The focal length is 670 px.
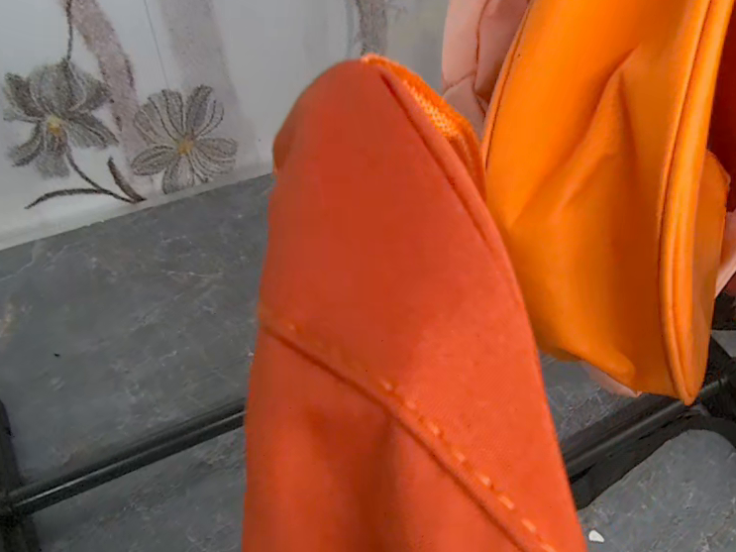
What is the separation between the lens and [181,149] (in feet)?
2.405

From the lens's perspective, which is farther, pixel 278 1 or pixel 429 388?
pixel 278 1

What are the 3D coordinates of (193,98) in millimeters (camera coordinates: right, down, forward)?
(-156, -152, 712)

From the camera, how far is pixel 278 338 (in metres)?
0.096

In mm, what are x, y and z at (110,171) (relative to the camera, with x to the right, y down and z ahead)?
(-233, -85, 711)

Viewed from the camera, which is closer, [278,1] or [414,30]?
[278,1]

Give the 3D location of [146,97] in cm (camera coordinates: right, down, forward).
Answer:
(-19.2, -14.6, 69.2)

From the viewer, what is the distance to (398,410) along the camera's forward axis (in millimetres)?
82

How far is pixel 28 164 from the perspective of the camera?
67.8 centimetres

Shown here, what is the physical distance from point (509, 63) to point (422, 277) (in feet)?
0.401

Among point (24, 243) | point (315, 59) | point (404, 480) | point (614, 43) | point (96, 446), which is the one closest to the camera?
point (404, 480)

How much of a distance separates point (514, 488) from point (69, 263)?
24.68 inches

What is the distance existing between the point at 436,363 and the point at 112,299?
1.894ft

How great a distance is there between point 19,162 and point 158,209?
0.114 meters

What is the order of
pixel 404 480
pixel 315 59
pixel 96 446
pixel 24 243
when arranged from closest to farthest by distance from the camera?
pixel 404 480, pixel 96 446, pixel 24 243, pixel 315 59

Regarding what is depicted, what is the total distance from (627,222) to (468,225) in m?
0.116

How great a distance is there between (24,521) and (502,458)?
1.574 feet

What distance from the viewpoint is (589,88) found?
0.602 feet

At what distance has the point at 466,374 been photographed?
83 millimetres

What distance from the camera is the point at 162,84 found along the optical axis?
692mm

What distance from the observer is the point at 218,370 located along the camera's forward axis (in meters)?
0.573

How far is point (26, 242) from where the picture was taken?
0.659m

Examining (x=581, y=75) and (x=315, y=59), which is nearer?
(x=581, y=75)
